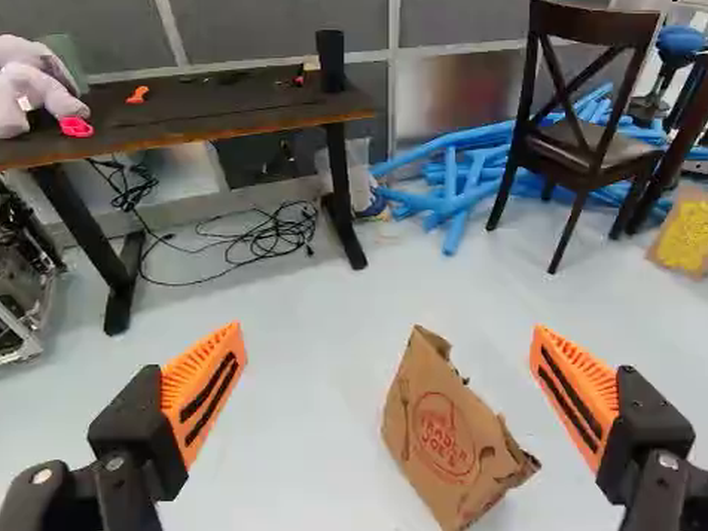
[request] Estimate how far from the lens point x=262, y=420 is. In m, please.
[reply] About 1.04 m.
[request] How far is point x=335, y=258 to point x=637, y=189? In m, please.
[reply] That's roughly 1.31 m.
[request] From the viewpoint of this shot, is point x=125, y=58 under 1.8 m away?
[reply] Yes.
